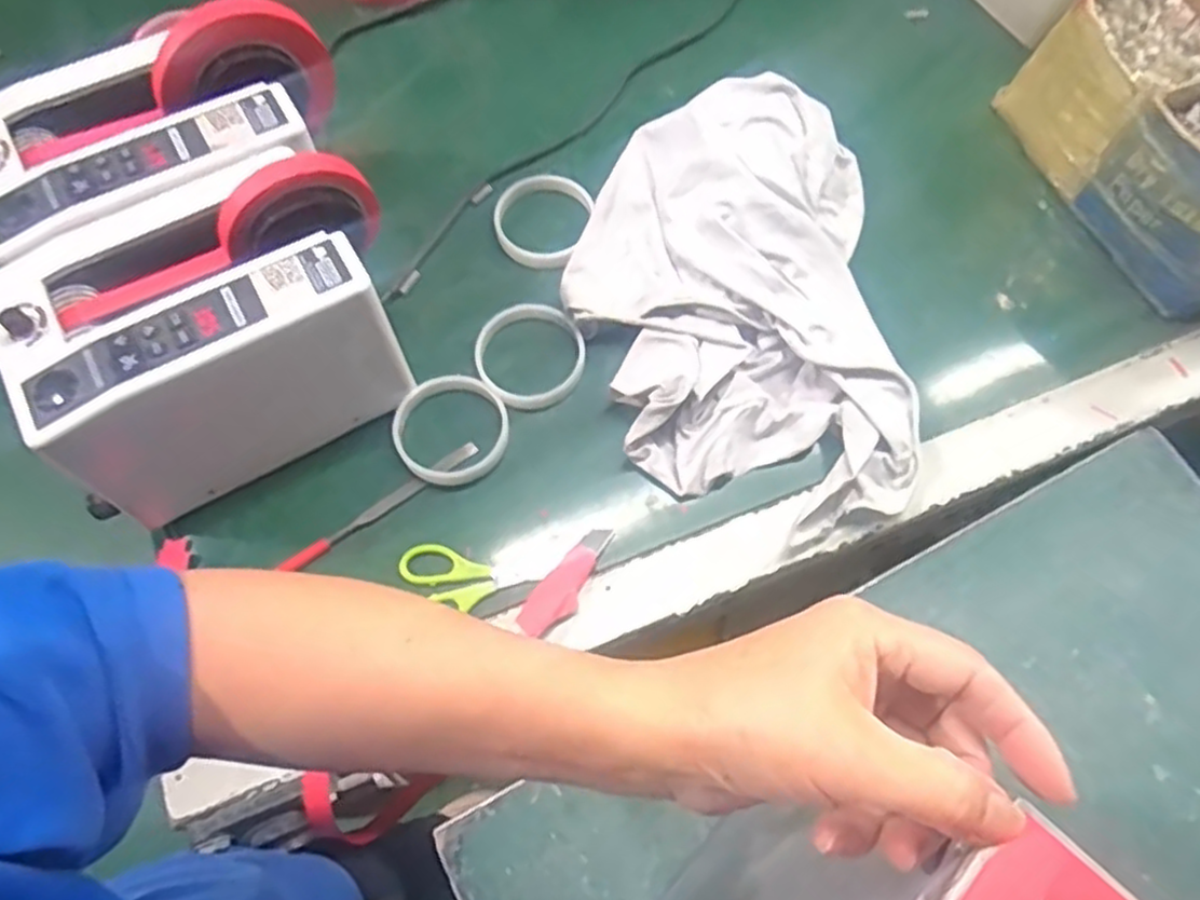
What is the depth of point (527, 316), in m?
0.60
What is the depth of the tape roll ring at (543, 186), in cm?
64.9
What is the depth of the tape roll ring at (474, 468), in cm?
58.0
